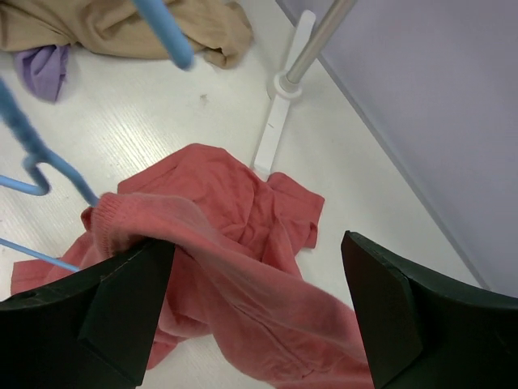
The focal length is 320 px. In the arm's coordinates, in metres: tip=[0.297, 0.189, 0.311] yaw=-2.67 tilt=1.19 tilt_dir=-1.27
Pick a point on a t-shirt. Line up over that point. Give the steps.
T-shirt: at (243, 268)
Where the gripper would land: (172, 272)
Offset right in the image ≈ -0.010 m (measured parallel to the ground, though from here the point appears right of the landing spot)
Offset up in the image ≈ -0.014 m
Image right, in the arm's axes = (cos(yaw), sin(yaw)) = (cos(-2.67), sin(-2.67)) = (-0.891, -0.454)
Image up, in the arm's axes = (-sin(yaw), cos(yaw)) = (0.454, -0.891)
Move = offset right × image right + offset up × image up = -0.010 × (-0.891, -0.454) + (-0.014) × (0.454, -0.891) = (0.003, 0.017) m
Target = tip + move = (0.297, 0.189) + (0.003, 0.017) = (0.300, 0.206) m
Length of the move = √(0.003² + 0.017²) = 0.017 m
Lined up to begin with (within 0.02 m)? 0.017 < 0.02, so yes
